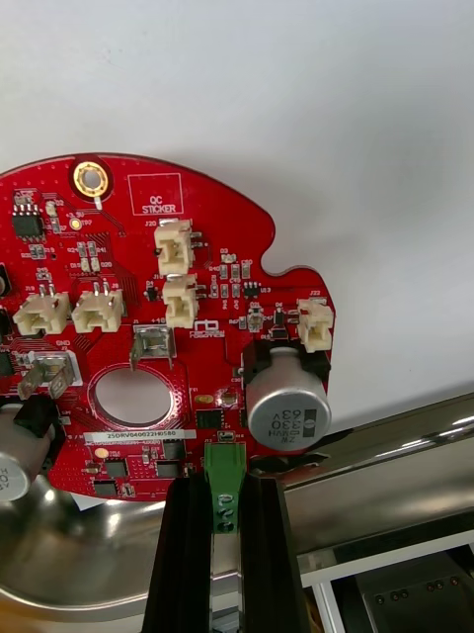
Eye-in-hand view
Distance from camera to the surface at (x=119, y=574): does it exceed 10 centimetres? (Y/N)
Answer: Y
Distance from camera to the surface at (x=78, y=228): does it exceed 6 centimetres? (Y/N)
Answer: Y
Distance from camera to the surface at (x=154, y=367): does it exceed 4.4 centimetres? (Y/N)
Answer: Y
